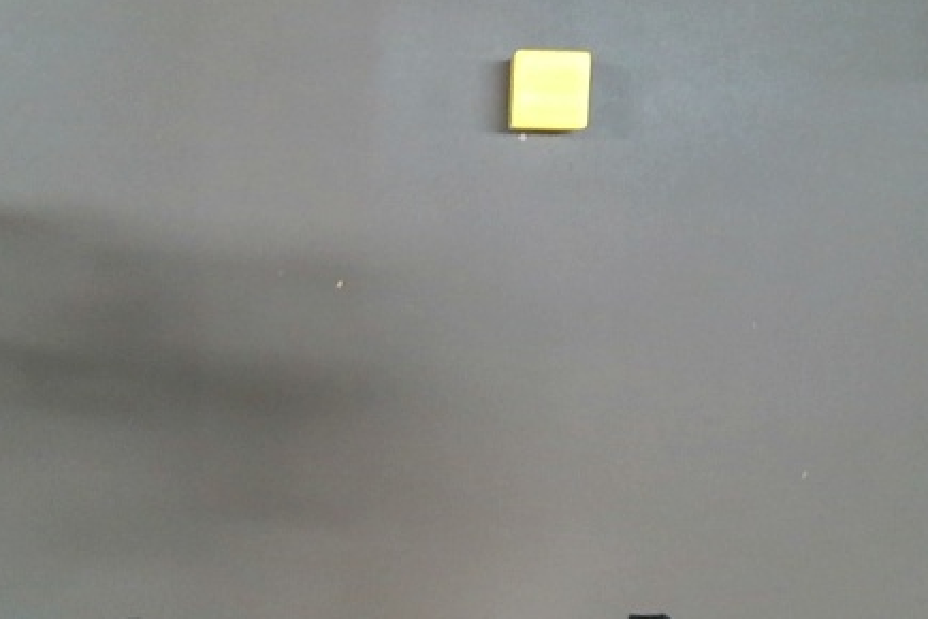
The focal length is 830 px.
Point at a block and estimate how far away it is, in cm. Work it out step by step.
Location: (547, 90)
Edges: (506, 91), (592, 91)
Size in pixels = 592 − 506 = 86 px
True size ≈ 5.6 cm
Depth = focal length × true size / size in pixels = 830 × 5.6 / 86 = 54.0 cm
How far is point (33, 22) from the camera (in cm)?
58.5
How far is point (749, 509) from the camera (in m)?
0.651
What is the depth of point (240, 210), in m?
0.610
